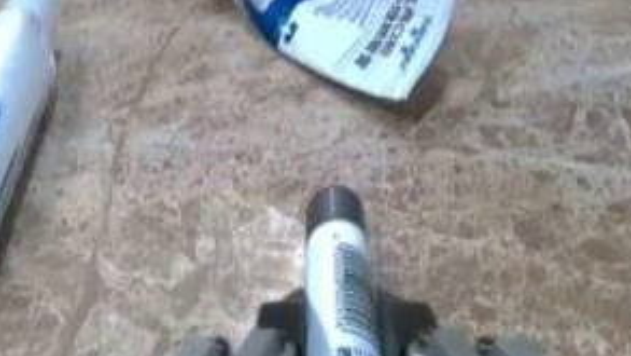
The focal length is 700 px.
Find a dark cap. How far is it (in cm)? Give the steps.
Pixel: (332, 203)
Edge pixels: (307, 211), (361, 207)
Span in pixels = sqrt((361 - 307)**2 + (211 - 207)**2) = 54 px
Real span ~ 1.8 cm
Distance = focal length * real span / span in pixels = 700 * 1.8 / 54 = 23.3 cm
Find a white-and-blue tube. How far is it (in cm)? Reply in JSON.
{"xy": [367, 31], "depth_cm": 32.5}
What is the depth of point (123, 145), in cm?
30.4
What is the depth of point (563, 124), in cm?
29.1
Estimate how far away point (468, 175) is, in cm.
27.4
